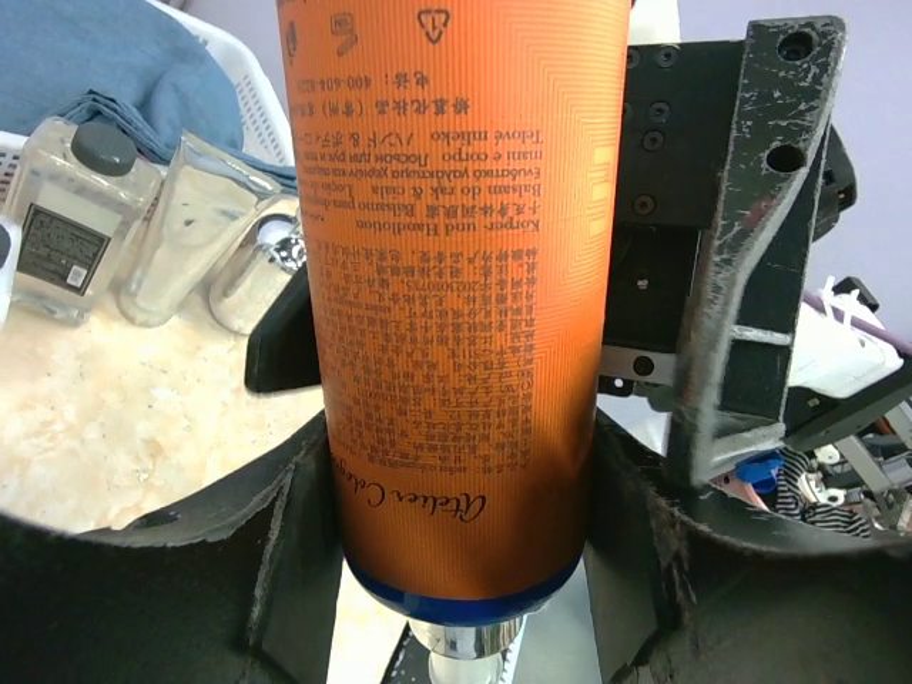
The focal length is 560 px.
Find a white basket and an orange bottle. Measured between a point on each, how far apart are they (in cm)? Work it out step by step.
White basket: at (267, 131), depth: about 64.0 cm
Orange bottle: at (458, 121), depth: about 7.7 cm
Offset in the image plane: about 31.1 cm
Depth offset = 64.0 - 7.7 = 56.3 cm
Total distance = sqrt(offset in the image plane^2 + depth offset^2) = sqrt(31.1^2 + 56.3^2) = 64.3 cm
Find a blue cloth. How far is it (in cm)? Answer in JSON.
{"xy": [109, 60], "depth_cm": 50.8}
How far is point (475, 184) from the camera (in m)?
0.081
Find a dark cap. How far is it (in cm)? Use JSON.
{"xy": [100, 146], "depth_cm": 35.6}
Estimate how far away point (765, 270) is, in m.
0.124
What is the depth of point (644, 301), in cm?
16.7
